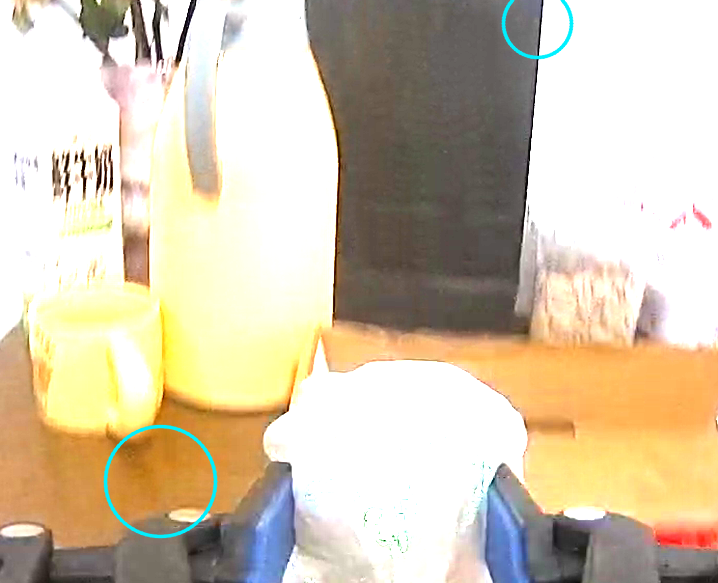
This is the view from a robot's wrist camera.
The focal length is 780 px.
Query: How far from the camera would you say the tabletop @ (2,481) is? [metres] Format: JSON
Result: {"answer_m": 0.441}
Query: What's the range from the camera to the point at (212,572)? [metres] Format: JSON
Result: {"answer_m": 0.098}
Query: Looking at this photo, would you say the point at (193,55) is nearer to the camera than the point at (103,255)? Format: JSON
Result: {"answer": true}
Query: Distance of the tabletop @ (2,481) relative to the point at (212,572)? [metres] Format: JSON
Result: {"answer_m": 0.407}
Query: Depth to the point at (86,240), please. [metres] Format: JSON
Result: {"answer_m": 0.611}
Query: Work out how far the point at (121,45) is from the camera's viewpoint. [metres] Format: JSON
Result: {"answer_m": 0.645}
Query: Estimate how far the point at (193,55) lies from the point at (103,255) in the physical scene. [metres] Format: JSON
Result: {"answer_m": 0.237}
